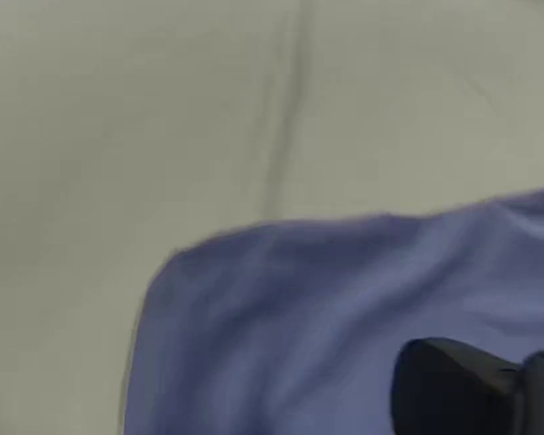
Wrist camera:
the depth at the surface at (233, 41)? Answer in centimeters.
Around 38.5 cm
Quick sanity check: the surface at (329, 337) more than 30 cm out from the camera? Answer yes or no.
No
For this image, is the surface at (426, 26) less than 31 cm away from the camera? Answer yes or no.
No
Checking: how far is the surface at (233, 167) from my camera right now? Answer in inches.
Around 10.2 in
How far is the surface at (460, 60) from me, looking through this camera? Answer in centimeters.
Around 38.4 cm
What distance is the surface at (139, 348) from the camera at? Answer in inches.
Around 6.8 in
